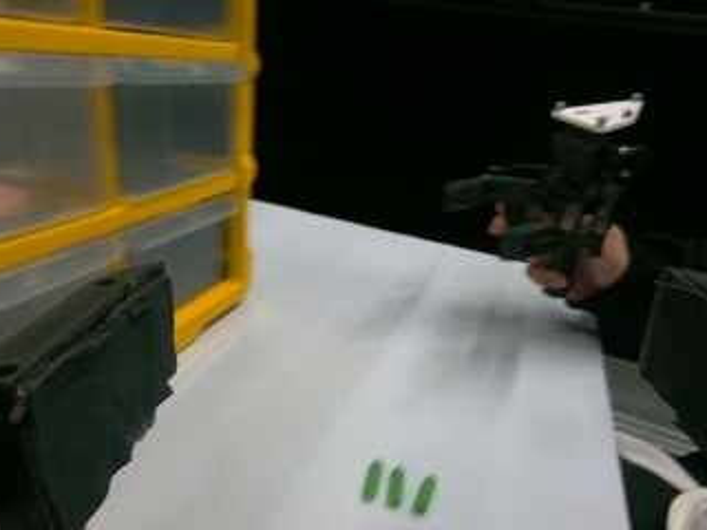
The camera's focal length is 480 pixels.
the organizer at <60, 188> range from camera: 0.250 metres.
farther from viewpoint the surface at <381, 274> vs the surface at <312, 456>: The surface at <381, 274>.
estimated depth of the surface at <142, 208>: 0.299 metres.
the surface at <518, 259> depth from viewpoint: 0.338 metres.
